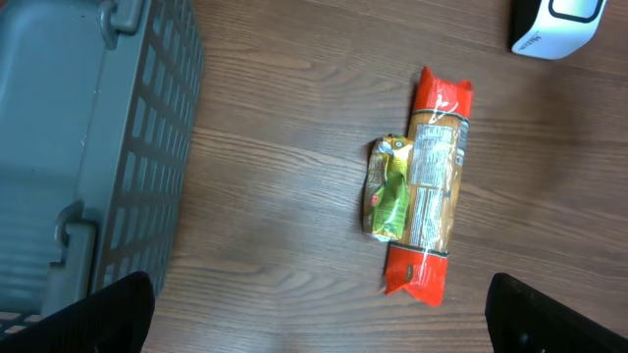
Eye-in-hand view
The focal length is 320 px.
Measured from the camera, the closer of the grey plastic basket @ (98, 147) and the surface at (348, 332) is the grey plastic basket @ (98, 147).
The camera sees the surface at (326, 65) at a depth of 446 mm.
The range from the camera to the surface at (547, 239) is 459 mm.
The grey plastic basket @ (98, 147) lies at a distance from the surface at (348, 332) of about 371 mm.
Looking through the camera, the surface at (260, 244) is about 419 mm away.
The surface at (196, 192) is at a depth of 416 mm.
